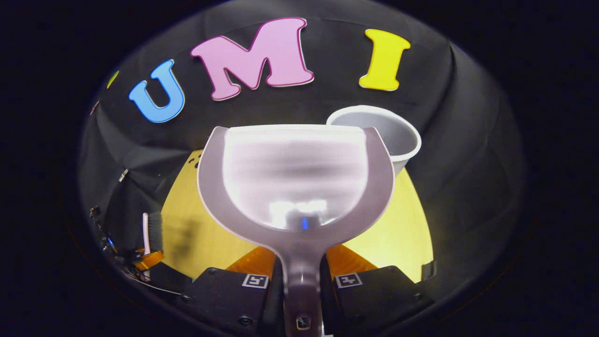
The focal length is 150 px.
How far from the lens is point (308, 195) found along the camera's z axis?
14.8 cm

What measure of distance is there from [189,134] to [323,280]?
0.75 metres

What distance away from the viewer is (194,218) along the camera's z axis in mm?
427

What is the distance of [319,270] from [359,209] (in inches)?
3.04

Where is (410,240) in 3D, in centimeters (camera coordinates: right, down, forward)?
(33.6, 23.6, 31.8)

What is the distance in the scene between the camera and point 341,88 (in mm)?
408

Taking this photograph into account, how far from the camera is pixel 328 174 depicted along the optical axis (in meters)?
0.15

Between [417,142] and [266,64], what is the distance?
45.3 cm

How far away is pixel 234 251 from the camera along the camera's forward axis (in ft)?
1.21

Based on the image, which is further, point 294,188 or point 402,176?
point 402,176

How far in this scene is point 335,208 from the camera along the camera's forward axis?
5.60 inches

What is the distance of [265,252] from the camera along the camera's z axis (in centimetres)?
10.1

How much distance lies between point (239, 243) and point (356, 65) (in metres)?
0.72

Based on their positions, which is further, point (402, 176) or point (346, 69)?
point (402, 176)

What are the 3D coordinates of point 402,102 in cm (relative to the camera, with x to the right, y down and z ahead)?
(40.9, -31.7, 43.2)

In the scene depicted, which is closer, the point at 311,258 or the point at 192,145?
the point at 311,258

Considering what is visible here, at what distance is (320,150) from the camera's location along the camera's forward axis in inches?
6.02

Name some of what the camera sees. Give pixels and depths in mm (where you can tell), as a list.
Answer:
- white ribbed garbage bin (395,135)
- pale dustpan (295,177): 151 mm
